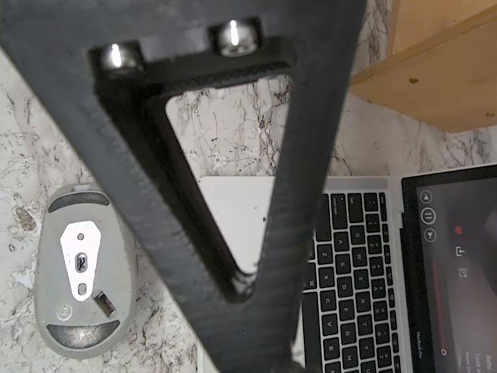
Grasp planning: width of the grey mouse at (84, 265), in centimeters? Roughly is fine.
6 centimeters
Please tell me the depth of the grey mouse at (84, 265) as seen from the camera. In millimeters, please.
287 millimeters
